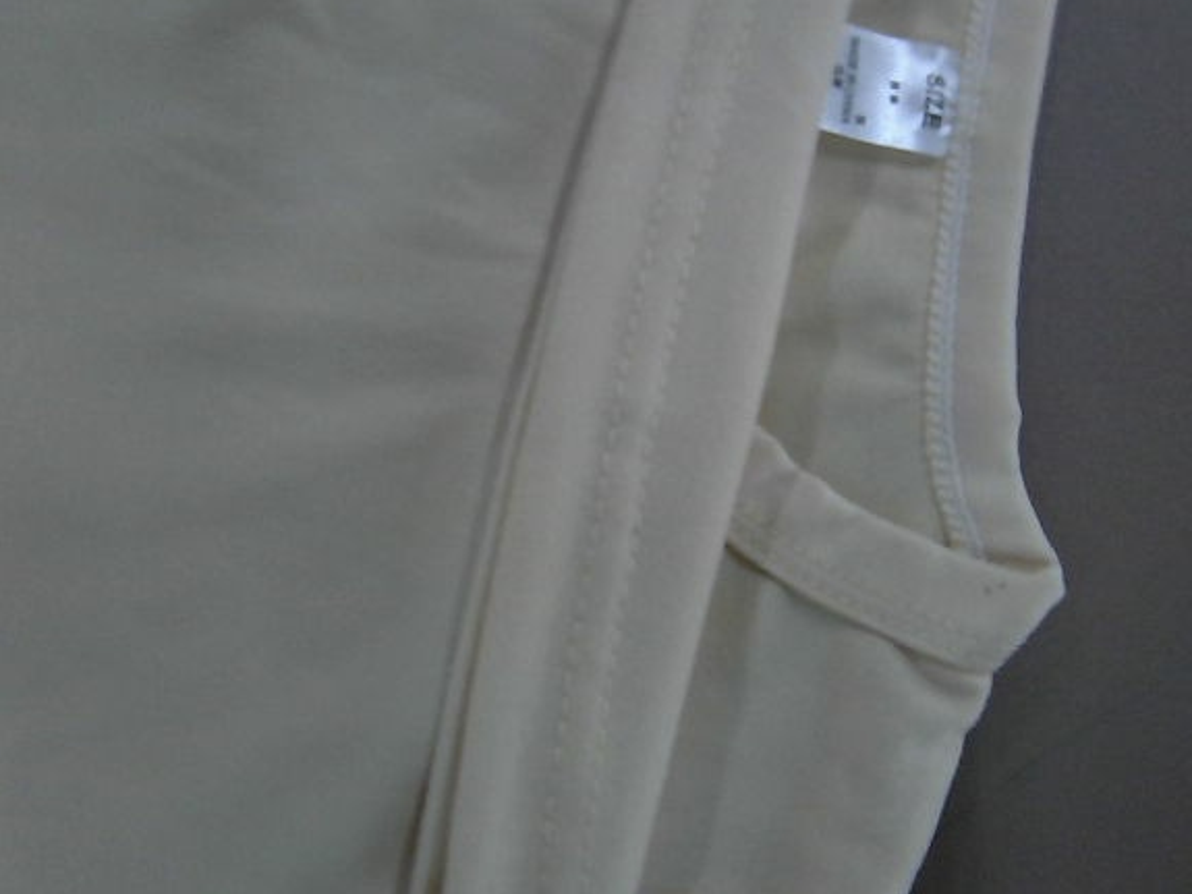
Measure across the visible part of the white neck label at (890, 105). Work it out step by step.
Physical size ≈ 1.9 cm
Opposite edges: (882, 144), (906, 41)
Apparent size = √((906 − 882)² + (144 − 41)²) = 106 px
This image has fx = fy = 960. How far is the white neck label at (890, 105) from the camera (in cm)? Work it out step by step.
Distance = focal length × physical size / apparent size = 960 × 1.9 / 106 = 17.2 cm
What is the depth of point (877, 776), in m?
0.154
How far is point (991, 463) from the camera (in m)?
0.164
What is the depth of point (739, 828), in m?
0.149
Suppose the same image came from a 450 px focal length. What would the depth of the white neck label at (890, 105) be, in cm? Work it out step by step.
Distance = focal length × physical size / apparent size = 450 × 1.9 / 106 = 8.1 cm
